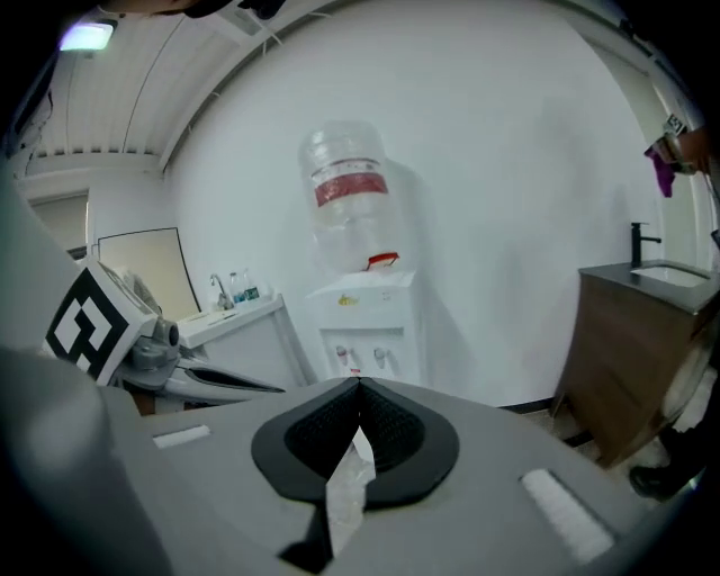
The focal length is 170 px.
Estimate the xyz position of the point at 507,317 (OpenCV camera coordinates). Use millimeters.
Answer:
(539, 103, 508)

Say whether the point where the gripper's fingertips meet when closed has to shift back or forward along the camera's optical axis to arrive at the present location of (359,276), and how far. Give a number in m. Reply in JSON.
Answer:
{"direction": "forward", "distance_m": 0.340}

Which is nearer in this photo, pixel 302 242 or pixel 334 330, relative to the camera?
pixel 334 330

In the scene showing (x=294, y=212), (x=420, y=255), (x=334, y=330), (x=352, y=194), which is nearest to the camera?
(x=352, y=194)

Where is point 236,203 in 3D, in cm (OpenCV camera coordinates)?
(-74.0, -51.7, 81.4)

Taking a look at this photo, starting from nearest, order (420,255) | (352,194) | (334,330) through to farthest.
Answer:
(352,194) → (334,330) → (420,255)

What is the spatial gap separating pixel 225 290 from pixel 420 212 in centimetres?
125.0

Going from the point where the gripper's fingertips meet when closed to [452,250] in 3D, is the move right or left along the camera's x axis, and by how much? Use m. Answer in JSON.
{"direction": "right", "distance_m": 0.318}

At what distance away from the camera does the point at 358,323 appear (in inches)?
15.82

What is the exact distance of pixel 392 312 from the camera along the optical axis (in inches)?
14.24

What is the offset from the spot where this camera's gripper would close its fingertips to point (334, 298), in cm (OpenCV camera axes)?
(-5.8, -3.1, 30.6)

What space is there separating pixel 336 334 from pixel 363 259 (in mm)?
223

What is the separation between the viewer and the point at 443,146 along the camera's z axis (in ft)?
1.46

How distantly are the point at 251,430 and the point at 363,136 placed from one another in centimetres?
57.0

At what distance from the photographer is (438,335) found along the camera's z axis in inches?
24.40

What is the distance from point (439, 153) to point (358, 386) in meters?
0.69

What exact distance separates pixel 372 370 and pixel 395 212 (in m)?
0.45

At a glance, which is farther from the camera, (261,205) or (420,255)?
(261,205)

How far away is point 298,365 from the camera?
92.4 centimetres

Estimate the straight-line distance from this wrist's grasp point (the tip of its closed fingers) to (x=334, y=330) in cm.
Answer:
36.9

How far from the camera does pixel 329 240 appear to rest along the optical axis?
1.459ft

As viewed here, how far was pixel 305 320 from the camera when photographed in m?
0.82

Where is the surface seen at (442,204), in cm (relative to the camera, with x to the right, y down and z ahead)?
(27.2, -28.7, 50.3)

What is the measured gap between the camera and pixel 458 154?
1.433 feet

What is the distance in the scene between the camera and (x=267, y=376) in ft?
2.44

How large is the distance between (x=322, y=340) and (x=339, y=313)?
123 millimetres

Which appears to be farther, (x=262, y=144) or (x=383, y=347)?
(x=262, y=144)
